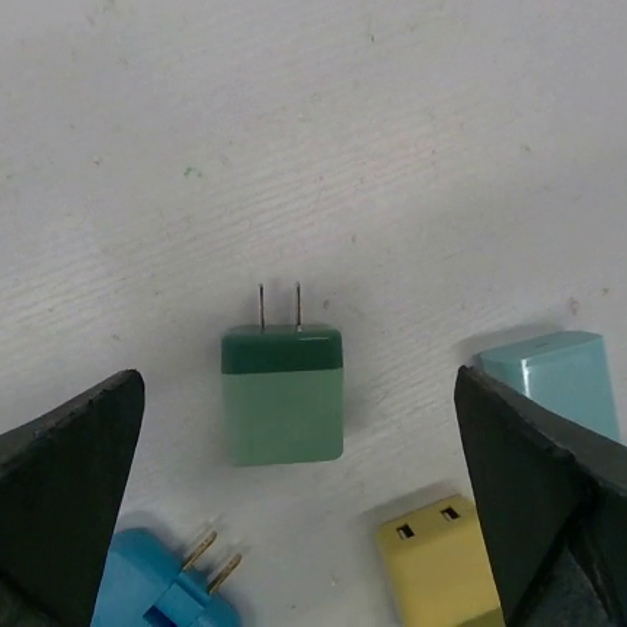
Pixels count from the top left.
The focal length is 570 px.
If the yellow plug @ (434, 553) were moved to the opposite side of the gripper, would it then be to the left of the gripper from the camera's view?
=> Yes
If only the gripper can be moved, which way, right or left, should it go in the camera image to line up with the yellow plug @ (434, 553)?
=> Right
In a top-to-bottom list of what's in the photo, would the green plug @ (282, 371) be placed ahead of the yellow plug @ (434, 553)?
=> Yes
